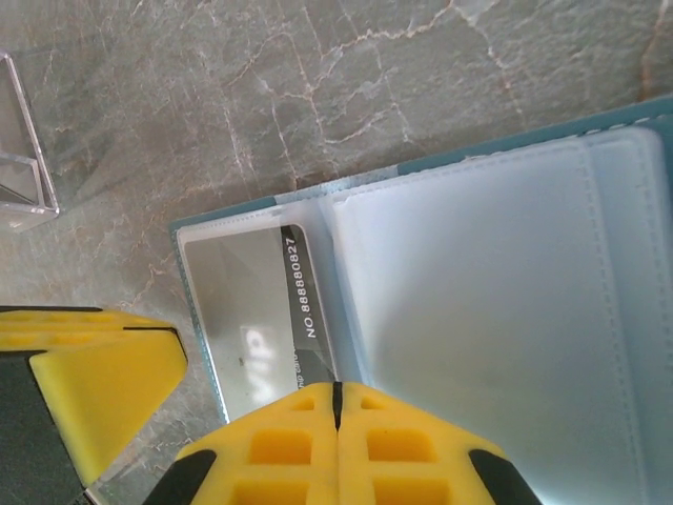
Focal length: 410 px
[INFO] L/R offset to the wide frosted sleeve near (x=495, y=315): Right by 3.0 centimeters.
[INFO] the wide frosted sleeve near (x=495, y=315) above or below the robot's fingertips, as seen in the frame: Above.
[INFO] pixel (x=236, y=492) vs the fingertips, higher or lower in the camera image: Lower.
